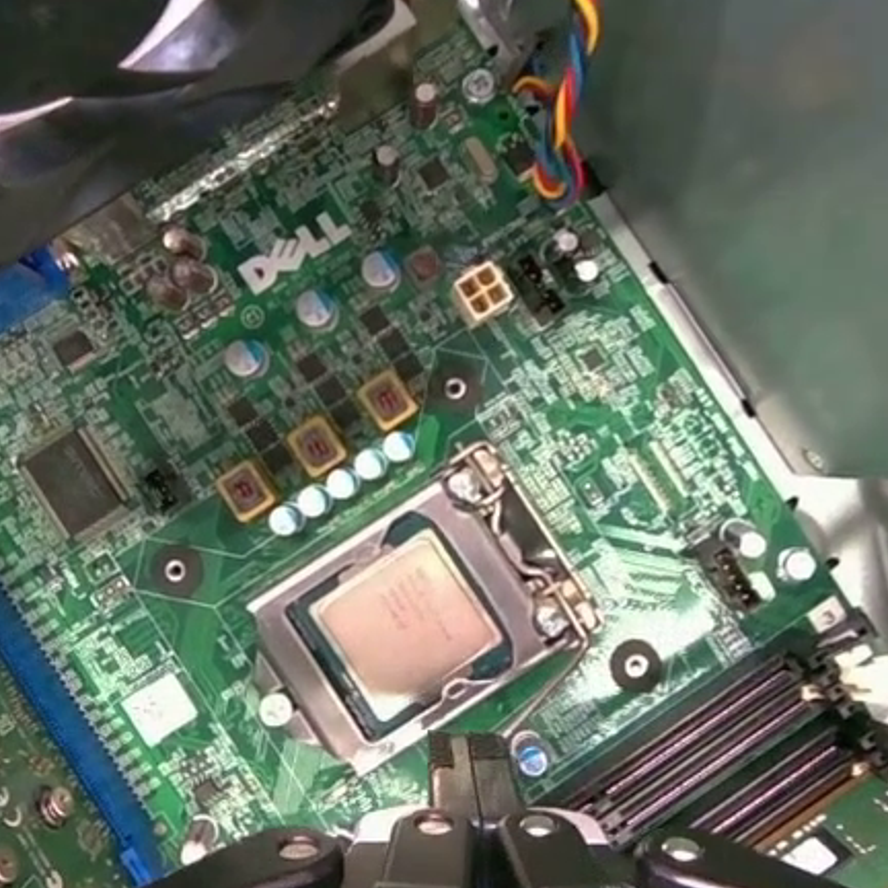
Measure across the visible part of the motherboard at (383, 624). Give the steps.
Physical span ≈ 16.6 cm
Opposite edges: (71, 813), (725, 417)
Span in the image = √((725 - 71)² + (813 - 417)²) = 765 px
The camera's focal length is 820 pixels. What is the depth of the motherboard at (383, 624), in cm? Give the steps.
Depth = focal length × physical span / span in the image = 820 × 16.6 / 765 = 17.8 cm
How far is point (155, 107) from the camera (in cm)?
13.3
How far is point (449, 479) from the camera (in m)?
0.185
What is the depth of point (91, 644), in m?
0.183
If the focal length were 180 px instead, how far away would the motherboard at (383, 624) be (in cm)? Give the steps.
Depth = focal length × physical span / span in the image = 180 × 16.6 / 765 = 3.9 cm
